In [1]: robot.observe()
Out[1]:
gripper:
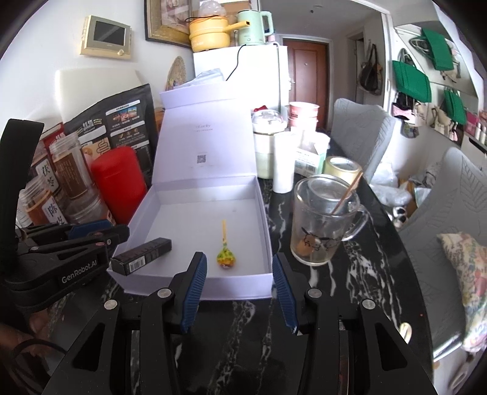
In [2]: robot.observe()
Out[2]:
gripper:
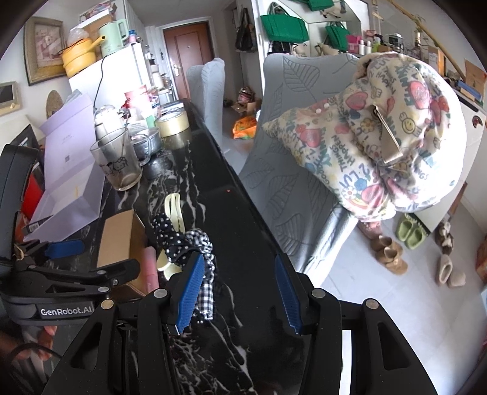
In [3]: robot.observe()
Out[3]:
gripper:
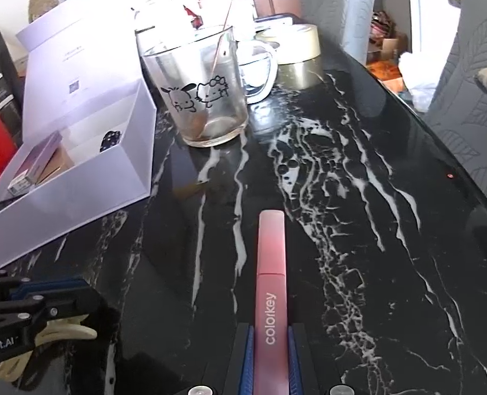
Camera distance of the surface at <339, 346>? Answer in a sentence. Along the camera's viewing axis, the surface at <339, 346> is 13.6 cm out.
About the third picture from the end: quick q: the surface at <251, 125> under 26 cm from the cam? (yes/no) No.
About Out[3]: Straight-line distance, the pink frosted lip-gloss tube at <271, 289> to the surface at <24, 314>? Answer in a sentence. From the pink frosted lip-gloss tube at <271, 289> to the surface at <24, 314> it is 12.8 cm.
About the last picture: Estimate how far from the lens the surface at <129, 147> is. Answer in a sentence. Along the camera's viewing axis, the surface at <129, 147> is 26.4 cm out.
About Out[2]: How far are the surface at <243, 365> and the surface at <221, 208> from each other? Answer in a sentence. The segment joining the surface at <243, 365> and the surface at <221, 208> has a length of 19.7 cm.
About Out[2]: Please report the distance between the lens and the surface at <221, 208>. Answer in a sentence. The surface at <221, 208> lies at roughly 26.0 cm from the camera.
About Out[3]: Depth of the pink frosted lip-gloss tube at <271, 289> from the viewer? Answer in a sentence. Seen from the camera, the pink frosted lip-gloss tube at <271, 289> lies at a depth of 12.7 cm.
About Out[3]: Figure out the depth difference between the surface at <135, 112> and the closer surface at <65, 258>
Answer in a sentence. The camera's distance to the surface at <135, 112> is greater than its distance to the surface at <65, 258> by 6.6 cm.
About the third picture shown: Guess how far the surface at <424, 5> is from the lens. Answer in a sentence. The range from the camera to the surface at <424, 5> is 139.3 cm.
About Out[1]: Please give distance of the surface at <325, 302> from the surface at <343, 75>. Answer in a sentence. A straight line from the surface at <325, 302> to the surface at <343, 75> would be 350.8 cm long.
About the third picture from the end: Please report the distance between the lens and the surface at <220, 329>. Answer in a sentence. The surface at <220, 329> is at a depth of 19.5 cm.
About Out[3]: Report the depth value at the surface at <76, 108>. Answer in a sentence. The distance between the camera and the surface at <76, 108> comes out to 41.3 cm.
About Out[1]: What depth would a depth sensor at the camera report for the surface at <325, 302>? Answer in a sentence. From the look of it, the surface at <325, 302> is 6.8 cm from the camera.
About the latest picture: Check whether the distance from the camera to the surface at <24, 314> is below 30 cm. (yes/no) Yes.
